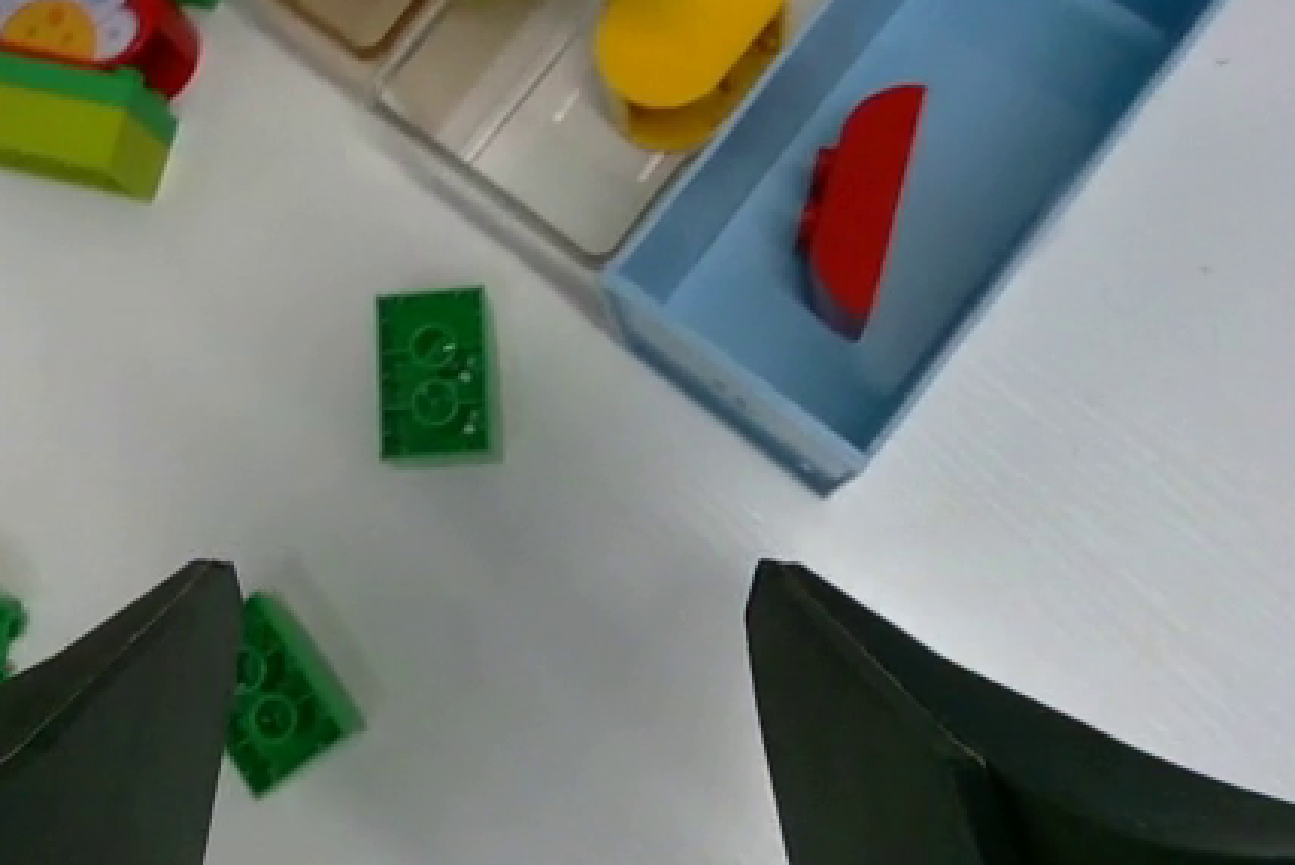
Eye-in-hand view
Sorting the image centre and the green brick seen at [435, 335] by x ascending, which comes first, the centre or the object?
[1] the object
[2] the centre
1
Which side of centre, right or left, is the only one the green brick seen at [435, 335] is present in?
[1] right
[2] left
2
